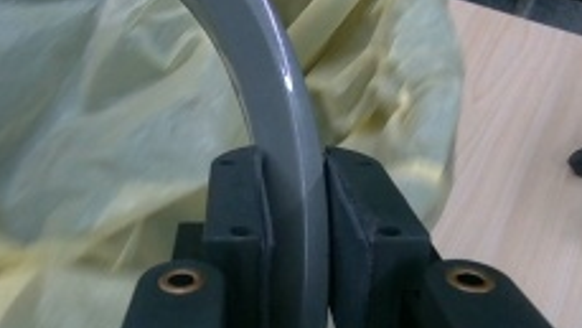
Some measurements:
Prompt: How far is the surface at (570, 1) from where the picture was taken? Report lengths in mm. Just the number.
Response: 1209

Prompt: Depth estimate for the surface at (479, 311), please. Report lengths in mm. Just the number.
Response: 67

Prompt: Please tell me the depth of the surface at (448, 212) as seen from the camera. Report lengths in mm. Just the number.
Response: 464

Prompt: Can you tell how far the surface at (529, 41) is from the camera? Report lengths in mm. Just the number.
Response: 569

Prompt: Estimate the distance that separates the surface at (479, 311) and the surface at (285, 115). Report lengths in mm. Just the number.
Response: 50

Prompt: Along the viewing direction, how far away is the surface at (479, 138)? Report lengths in mm. Just the number.
Response: 505

